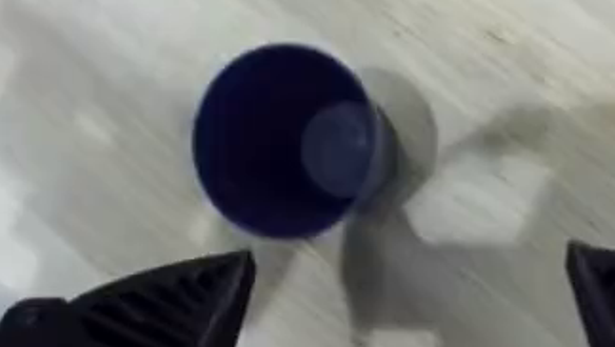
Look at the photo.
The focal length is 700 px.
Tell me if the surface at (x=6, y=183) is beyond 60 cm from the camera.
No

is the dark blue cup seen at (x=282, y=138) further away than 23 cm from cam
Yes

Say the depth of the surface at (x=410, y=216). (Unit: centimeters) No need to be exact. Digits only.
36

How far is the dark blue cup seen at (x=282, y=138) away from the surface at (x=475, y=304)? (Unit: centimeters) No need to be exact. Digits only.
13

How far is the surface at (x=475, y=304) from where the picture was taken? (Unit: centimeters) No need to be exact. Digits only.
35

